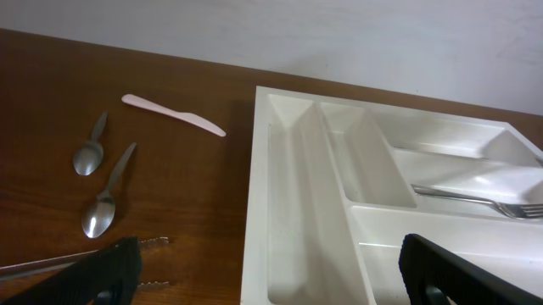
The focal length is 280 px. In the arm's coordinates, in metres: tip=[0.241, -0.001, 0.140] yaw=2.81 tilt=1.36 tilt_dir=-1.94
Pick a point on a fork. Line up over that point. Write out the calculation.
Fork: pixel (515, 211)
Where the gripper would land: below the picture
Gap right in the picture ≈ 0.361 m
Gap up in the picture ≈ 0.187 m
Picture right, in the arm's axes = (cos(yaw), sin(yaw)) = (cos(2.81), sin(2.81)) = (-0.946, 0.326)
Picture up, in the arm's axes = (-sin(yaw), cos(yaw)) = (-0.326, -0.946)
Move = gap right * picture right + gap up * picture up = 0.361 * (-0.946, 0.326) + 0.187 * (-0.326, -0.946) = (-0.402, -0.059) m
New position = tip + move = (0.241, -0.001) + (-0.402, -0.059) = (-0.161, -0.060) m
Distance to move = sqrt((-0.402)^2 + (-0.059)^2) = 0.406 m
Lined up before the move (within 0.02 m)? 0.406 >= 0.02, so no
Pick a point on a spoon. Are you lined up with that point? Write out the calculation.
Spoon: pixel (97, 219)
Where the gripper would land: below the picture
Gap right in the picture ≈ -0.138 m
Gap up in the picture ≈ 0.103 m
Picture right, in the arm's axes = (cos(yaw), sin(yaw)) = (cos(2.81), sin(2.81)) = (-0.946, 0.326)
Picture up, in the arm's axes = (-sin(yaw), cos(yaw)) = (-0.326, -0.946)
Move = gap right * picture right + gap up * picture up = -0.138 * (-0.946, 0.326) + 0.103 * (-0.326, -0.946) = (0.097, -0.142) m
New position = tip + move = (0.241, -0.001) + (0.097, -0.142) = (0.338, -0.143) m
Distance to move = sqrt(0.097^2 + (-0.142)^2) = 0.172 m
Lined up (within 0.02 m)? 0.172 >= 0.02, so no
